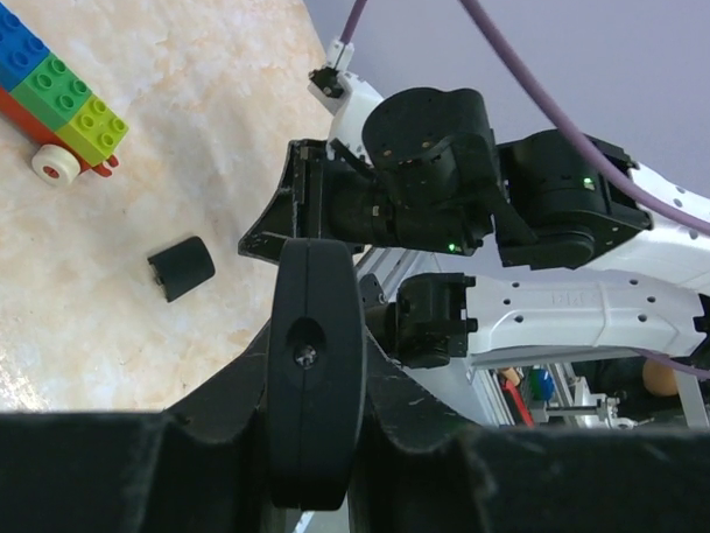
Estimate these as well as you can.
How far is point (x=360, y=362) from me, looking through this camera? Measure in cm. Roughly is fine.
8
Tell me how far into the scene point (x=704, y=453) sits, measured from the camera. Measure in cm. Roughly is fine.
4
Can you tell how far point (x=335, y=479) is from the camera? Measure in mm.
77
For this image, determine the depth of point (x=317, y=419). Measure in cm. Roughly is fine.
8
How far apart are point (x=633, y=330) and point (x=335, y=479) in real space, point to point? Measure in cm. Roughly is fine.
45
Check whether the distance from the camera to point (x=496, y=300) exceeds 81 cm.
nope
